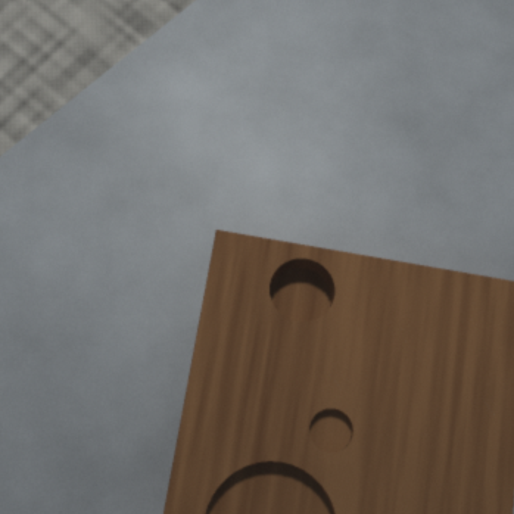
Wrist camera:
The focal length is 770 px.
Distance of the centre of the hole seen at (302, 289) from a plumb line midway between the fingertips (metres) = 0.10
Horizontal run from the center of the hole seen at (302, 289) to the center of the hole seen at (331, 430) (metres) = 0.06
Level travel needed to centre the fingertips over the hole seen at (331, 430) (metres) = 0.05
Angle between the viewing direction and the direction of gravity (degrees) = 18
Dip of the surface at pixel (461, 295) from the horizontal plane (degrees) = 0
